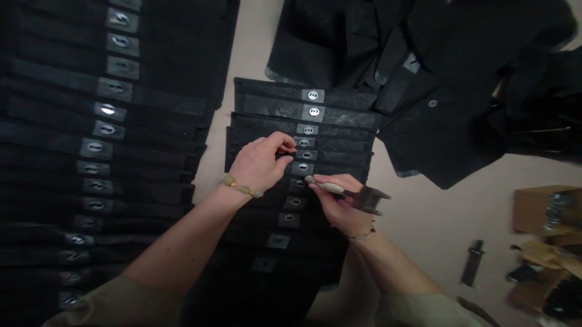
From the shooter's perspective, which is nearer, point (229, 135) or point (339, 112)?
point (229, 135)

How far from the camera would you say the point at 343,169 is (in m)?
0.28

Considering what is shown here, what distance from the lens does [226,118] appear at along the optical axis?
240 millimetres

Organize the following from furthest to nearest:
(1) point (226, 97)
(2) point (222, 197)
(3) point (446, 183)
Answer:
(3) point (446, 183) → (1) point (226, 97) → (2) point (222, 197)

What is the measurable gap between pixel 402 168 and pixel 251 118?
327 mm

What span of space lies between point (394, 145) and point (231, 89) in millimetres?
331

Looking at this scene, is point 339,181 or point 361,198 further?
point 339,181

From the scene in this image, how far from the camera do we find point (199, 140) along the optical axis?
0.23m

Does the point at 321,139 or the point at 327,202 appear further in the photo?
the point at 321,139

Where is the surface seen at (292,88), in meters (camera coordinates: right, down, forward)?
(0.014, -0.173, 0.249)

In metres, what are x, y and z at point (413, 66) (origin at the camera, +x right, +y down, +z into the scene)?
(0.241, -0.242, 0.269)

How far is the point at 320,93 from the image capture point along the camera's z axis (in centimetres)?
25.3

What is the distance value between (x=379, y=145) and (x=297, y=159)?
171mm

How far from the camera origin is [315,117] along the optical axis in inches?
10.20

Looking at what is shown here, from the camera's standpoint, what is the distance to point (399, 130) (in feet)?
0.93

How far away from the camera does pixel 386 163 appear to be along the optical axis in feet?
0.96

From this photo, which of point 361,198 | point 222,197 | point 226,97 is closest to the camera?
point 361,198

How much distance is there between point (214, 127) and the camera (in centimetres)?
24.0

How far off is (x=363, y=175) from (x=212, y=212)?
0.28 m

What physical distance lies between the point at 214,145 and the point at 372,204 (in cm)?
24.5

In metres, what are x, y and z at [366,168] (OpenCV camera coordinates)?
(0.163, 0.012, 0.287)

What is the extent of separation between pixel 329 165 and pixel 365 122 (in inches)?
5.08

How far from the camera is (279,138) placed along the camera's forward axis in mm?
198
